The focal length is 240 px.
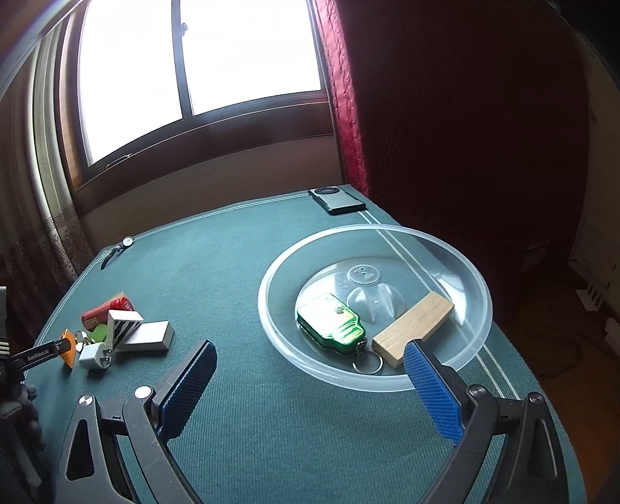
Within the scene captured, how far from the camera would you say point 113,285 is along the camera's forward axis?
1.102ft

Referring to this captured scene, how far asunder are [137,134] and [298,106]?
23.82 inches

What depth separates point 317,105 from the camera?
1.944ft

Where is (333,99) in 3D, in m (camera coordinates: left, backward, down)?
(-0.057, -0.516, -0.464)

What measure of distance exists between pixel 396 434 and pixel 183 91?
98.8 cm

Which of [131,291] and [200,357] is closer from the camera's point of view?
[200,357]

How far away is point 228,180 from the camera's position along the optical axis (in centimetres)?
67.1

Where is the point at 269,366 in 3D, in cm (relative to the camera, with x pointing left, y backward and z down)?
(3.7, -19.4, 8.0)

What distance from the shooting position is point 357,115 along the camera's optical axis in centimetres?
41.6

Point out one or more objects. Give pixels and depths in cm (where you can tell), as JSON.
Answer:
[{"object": "wooden block", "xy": [412, 329], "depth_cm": 18.8}, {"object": "clear bowl", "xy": [476, 294]}, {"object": "green keychain", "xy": [331, 324], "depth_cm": 19.9}, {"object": "dark phone", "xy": [337, 201], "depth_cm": 46.3}]

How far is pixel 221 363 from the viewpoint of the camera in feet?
0.65

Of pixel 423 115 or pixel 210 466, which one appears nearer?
pixel 210 466

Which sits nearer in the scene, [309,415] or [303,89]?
[309,415]

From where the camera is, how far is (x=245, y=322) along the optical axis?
0.24 meters

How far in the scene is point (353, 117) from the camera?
0.43 m

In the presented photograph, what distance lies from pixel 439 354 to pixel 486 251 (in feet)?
2.25

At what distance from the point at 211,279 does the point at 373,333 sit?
22.1 cm

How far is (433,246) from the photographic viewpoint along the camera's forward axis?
10.59 inches
